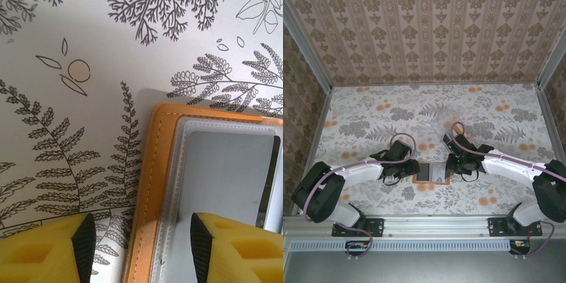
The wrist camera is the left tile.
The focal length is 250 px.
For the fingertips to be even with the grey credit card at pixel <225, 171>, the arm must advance 1.9 cm.
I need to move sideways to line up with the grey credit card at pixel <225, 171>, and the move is 3.5 cm to the right.
